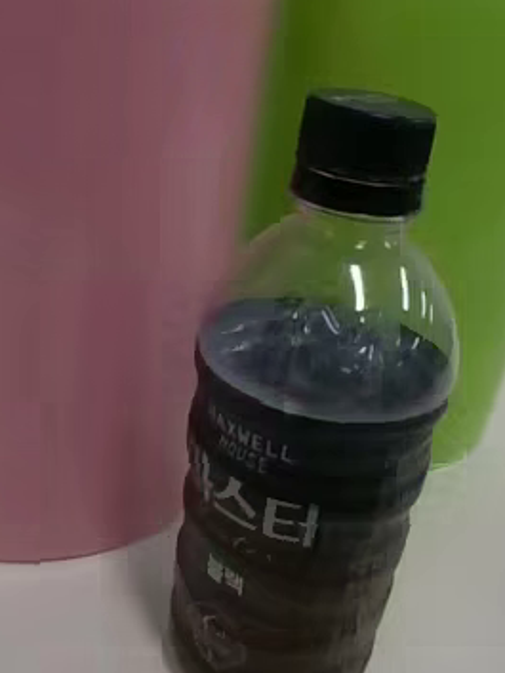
- How far back from the lens is point (159, 52) (metres)?
- 0.209 m
- I'm checking: point (441, 408) further than 0.1 m from the camera?
- yep
- How far from the camera would you say point (235, 126) is (metres)?
- 0.249 m
- How far does point (20, 140) lie from the point of view of this shot (metres)?
- 0.205 m
- What is the distance between the camera and point (416, 628) (metres)?
- 0.271 m
- Between point (441, 408) and point (20, 140), what's the distance (metres)?
- 0.131 m
- depth from camera for point (294, 612)
Report lengths in metres.
- 0.201 m
